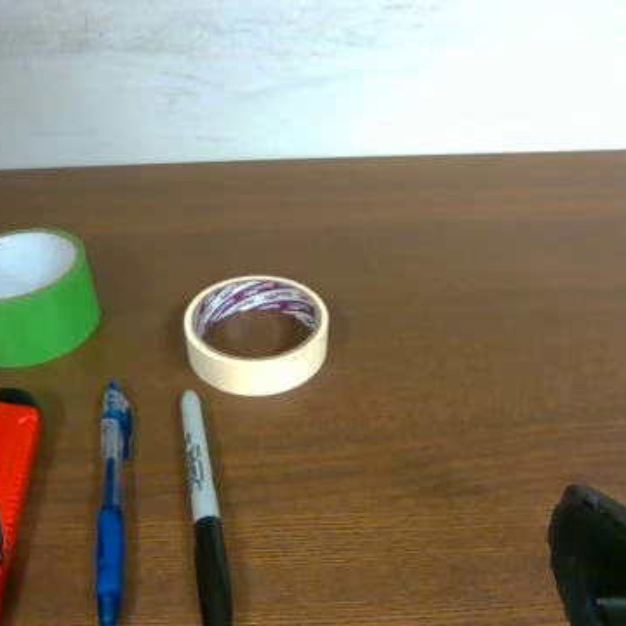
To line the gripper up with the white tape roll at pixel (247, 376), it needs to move 19 millimeters to the left.
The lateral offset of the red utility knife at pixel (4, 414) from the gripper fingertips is 149 millimeters to the left.
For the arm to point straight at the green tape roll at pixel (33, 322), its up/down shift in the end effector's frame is 80 millimeters down.
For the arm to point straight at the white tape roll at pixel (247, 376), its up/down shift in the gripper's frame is 102 millimeters down.
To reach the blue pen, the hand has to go left.
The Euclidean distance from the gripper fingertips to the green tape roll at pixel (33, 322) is 284 millimeters.
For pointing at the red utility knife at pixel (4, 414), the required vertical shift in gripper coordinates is down.
